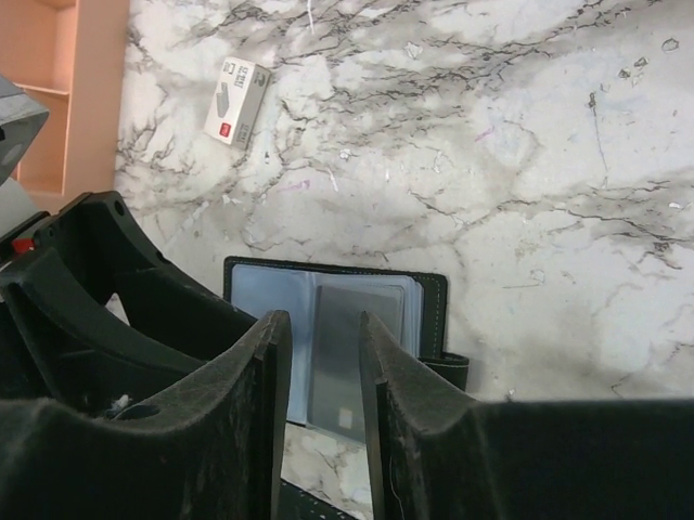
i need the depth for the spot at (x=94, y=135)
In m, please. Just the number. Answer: 0.382
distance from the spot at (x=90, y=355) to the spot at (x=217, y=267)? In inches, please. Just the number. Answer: 6.6
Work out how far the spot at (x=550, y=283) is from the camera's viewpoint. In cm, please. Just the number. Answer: 22.5
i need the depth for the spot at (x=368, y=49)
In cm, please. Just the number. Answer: 27.6
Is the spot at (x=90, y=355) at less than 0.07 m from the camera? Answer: no
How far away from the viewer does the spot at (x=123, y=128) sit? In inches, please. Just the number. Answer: 15.5
